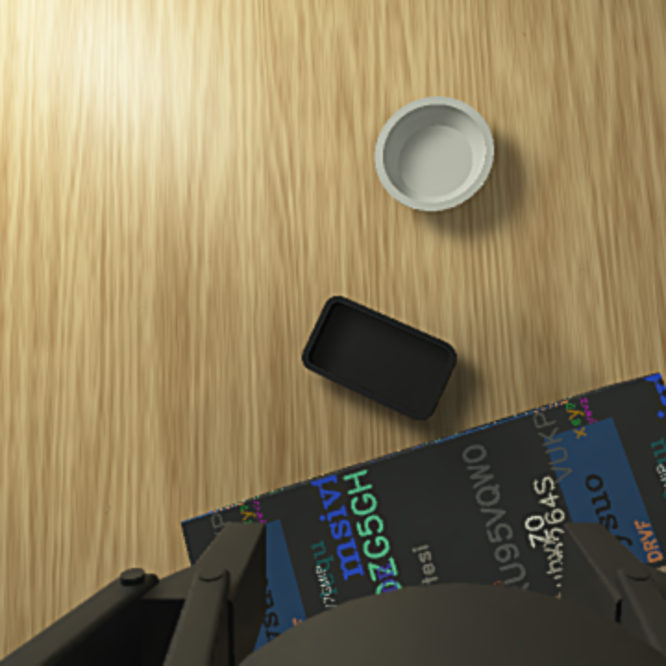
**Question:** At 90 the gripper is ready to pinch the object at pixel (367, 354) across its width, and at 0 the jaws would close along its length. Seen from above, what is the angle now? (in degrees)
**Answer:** 24°

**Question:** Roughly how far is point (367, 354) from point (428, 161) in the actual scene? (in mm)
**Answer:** 117 millimetres

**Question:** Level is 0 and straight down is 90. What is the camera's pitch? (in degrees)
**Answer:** 73°

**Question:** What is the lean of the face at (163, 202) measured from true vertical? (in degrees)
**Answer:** 90°

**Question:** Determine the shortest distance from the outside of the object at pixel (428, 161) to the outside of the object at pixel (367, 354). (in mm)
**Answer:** 60 millimetres

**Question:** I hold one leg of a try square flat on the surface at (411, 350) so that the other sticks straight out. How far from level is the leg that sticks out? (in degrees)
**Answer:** 90°

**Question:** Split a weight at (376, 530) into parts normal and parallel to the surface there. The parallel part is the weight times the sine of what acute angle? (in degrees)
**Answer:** 0°

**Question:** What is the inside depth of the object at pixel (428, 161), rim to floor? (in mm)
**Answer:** 11 millimetres

